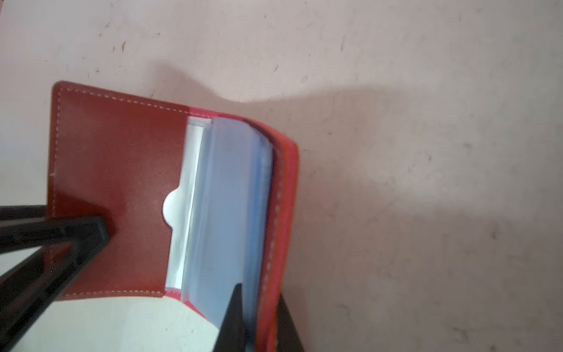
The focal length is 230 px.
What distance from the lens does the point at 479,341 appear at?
3.65 inches

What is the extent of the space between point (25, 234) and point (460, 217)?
168 mm

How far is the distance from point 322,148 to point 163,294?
119 mm

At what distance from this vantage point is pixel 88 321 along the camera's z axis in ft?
0.533

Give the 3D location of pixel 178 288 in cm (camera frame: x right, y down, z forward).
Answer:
(-6.0, 6.1, 13.3)

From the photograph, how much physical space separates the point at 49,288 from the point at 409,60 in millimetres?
179

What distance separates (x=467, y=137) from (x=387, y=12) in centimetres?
6.0

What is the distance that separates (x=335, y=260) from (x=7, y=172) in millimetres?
351

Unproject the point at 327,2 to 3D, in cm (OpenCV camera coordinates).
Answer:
(2.2, -8.1, 11.7)

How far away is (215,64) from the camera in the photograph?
137 mm

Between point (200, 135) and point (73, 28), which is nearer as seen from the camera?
point (200, 135)

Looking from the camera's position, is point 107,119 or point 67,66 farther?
point 67,66

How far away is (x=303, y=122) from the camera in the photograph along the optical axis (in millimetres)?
117

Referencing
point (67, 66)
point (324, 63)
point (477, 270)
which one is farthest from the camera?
point (67, 66)

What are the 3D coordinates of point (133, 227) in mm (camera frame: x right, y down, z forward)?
(-79, 26, 117)

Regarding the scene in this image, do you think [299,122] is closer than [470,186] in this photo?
No

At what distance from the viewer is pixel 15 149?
0.728 feet

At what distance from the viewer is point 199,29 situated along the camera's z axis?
14.3cm

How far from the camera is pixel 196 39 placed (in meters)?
0.144

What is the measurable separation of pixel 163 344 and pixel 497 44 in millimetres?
210

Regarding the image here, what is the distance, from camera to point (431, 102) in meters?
0.101

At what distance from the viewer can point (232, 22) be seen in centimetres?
13.5

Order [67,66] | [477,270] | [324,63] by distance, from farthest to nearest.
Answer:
1. [67,66]
2. [324,63]
3. [477,270]
